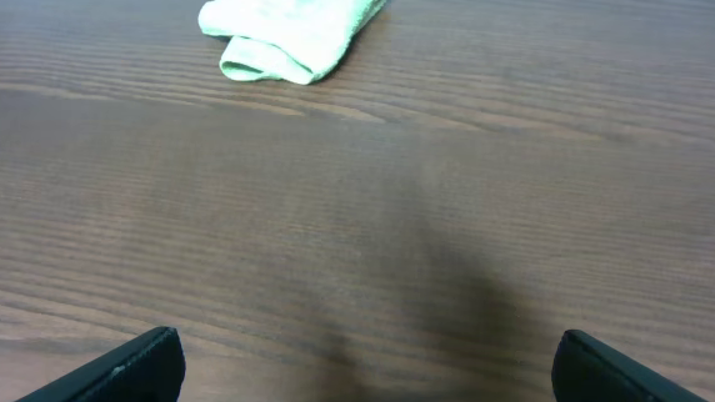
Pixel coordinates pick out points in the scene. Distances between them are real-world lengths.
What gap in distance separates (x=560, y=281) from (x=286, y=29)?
275 millimetres

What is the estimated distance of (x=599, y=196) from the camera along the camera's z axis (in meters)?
0.26

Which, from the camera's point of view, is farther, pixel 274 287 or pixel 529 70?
pixel 529 70

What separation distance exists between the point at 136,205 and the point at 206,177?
46 mm

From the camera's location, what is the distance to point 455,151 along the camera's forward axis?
283 millimetres

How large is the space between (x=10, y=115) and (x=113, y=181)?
125 mm

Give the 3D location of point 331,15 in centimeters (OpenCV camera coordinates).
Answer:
(-2.1, -15.5, 34.0)

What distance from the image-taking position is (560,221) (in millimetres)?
244

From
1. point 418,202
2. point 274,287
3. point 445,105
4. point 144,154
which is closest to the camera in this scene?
point 274,287

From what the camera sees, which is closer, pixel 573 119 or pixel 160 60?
pixel 573 119

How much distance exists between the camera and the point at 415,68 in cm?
34.4

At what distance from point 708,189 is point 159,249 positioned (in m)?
0.35

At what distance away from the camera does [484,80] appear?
0.33m

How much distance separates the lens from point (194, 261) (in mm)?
233

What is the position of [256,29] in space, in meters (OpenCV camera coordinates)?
(-0.082, -0.140, 0.332)

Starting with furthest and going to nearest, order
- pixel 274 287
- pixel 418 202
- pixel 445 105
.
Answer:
pixel 445 105 → pixel 418 202 → pixel 274 287

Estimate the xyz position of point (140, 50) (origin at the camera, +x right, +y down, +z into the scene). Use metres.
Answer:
(-0.195, -0.136, 0.368)

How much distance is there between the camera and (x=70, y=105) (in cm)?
32.1

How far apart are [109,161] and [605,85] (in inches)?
15.03

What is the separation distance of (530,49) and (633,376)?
1.151ft

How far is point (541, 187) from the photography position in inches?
10.28

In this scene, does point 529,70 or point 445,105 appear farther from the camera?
point 529,70

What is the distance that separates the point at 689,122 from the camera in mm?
295
